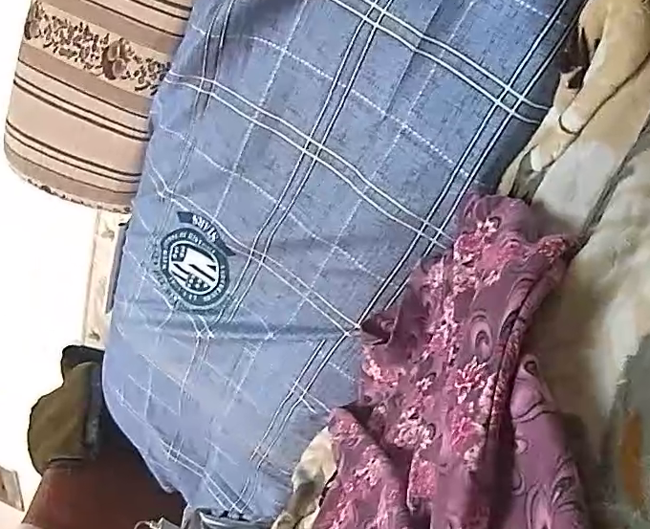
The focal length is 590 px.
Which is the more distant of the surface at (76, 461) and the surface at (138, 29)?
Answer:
surface at (76, 461)
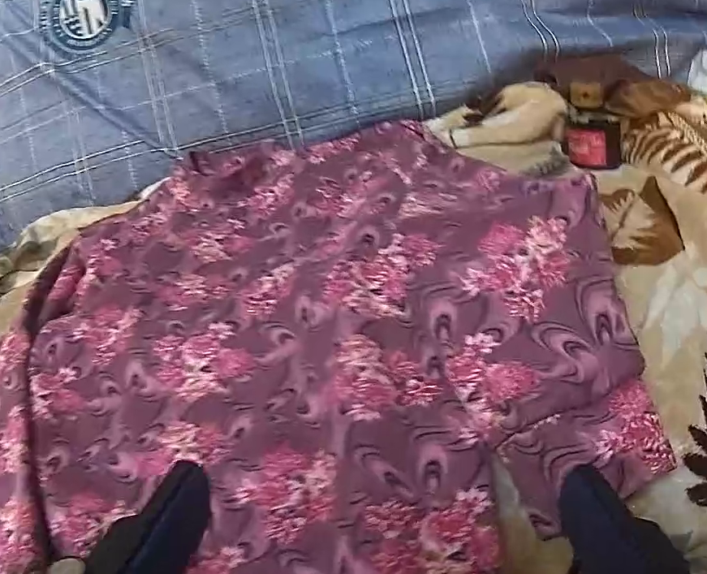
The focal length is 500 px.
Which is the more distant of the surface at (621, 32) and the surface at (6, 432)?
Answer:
surface at (621, 32)
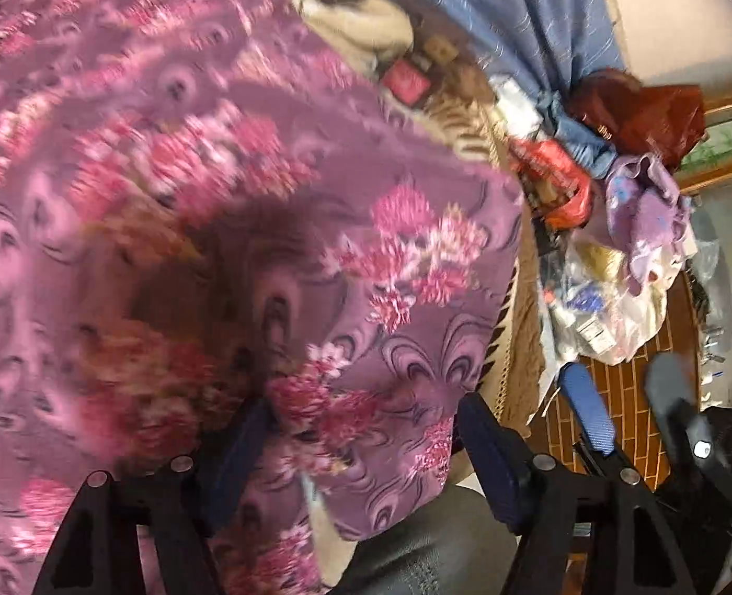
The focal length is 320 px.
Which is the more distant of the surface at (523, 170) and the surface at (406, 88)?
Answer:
surface at (523, 170)
